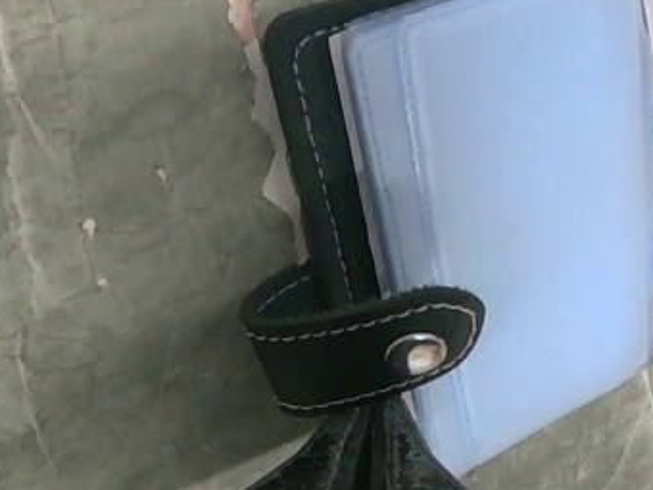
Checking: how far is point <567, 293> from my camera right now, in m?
0.153
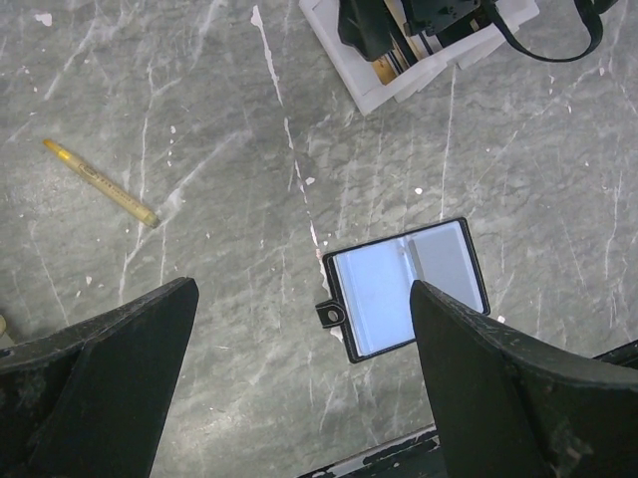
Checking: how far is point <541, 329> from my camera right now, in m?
0.415
